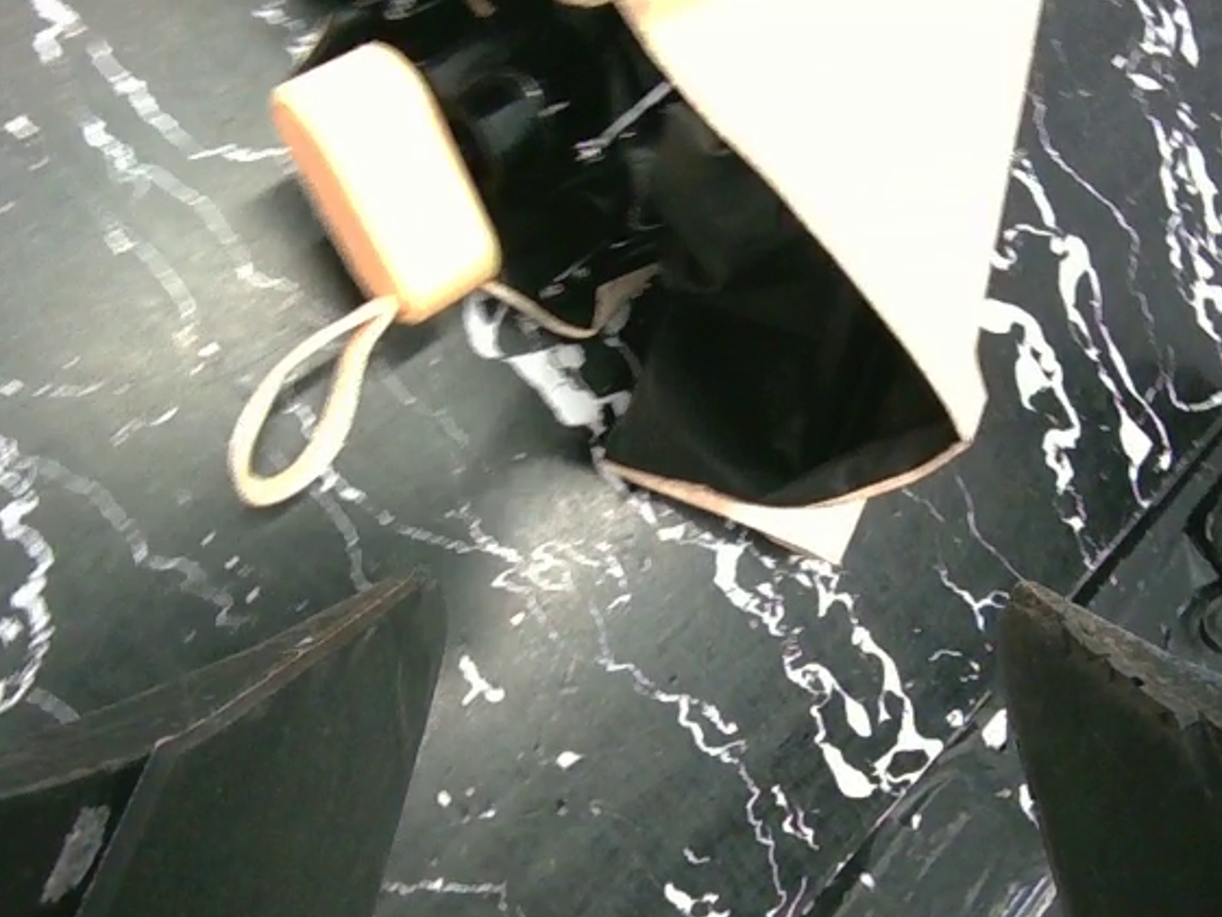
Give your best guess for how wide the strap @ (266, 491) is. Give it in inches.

0.9 inches

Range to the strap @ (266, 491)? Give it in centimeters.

22.6 centimeters

